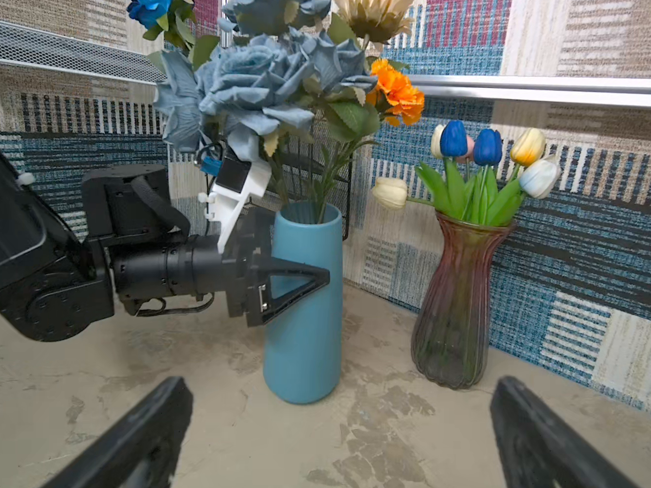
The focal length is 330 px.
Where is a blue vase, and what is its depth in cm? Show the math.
Position in the image: (303, 327)
Edges: (301, 404), (308, 201)
Span in the image = sqrt((308 - 301)^2 + (404 - 201)^2) = 203 px
Real span: about 22.6 cm
Depth = focal length * real span / span in the image = 330 * 22.6 / 203 = 36.7 cm
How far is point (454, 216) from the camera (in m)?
0.42
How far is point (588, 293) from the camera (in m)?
0.49
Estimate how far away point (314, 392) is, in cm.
39.1
